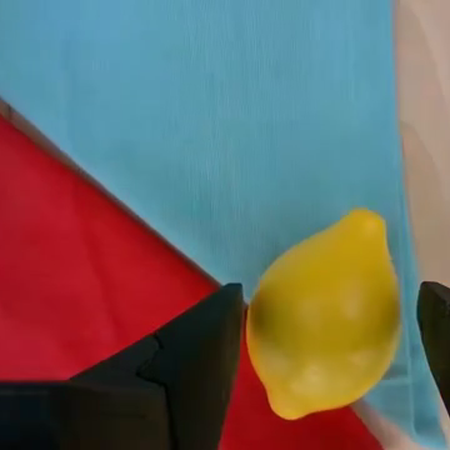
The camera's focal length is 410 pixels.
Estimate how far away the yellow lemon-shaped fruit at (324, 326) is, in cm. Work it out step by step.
Actual size ≈ 4.5 cm
Edge pixels: (307, 241), (340, 406)
Apparent size = √((340 - 307)² + (406 - 241)²) = 168 px
Distance from the camera = focal length · actual size / apparent size = 410 · 4.5 / 168 = 11.0 cm
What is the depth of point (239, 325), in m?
0.09
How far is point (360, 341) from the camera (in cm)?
10.0
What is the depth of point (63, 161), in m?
0.14
